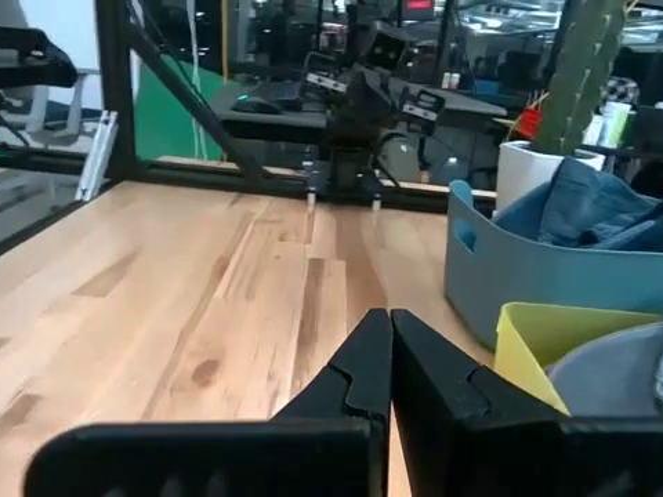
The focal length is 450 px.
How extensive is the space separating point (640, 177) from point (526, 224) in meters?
3.566

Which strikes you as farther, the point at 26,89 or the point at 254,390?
the point at 26,89

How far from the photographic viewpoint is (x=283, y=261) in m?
0.539

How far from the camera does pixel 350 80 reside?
0.543 meters

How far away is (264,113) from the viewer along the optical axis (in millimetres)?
1114

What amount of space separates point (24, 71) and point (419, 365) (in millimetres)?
976

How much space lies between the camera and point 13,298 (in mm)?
413

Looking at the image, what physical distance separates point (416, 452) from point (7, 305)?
1.452ft

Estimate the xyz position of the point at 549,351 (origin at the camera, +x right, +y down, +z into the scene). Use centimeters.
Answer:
(18.4, 8.7, 36.7)

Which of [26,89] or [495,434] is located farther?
[26,89]

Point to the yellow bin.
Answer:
(537, 344)

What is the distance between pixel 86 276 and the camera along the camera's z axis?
0.461 m

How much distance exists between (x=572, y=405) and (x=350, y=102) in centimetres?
40.6

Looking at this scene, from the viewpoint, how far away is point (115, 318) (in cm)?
40.1

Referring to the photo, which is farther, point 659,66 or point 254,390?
point 659,66

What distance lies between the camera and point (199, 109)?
71.4cm

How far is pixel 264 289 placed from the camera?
0.475 m

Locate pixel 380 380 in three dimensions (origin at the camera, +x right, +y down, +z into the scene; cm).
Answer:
(0.8, 2.0, 6.8)
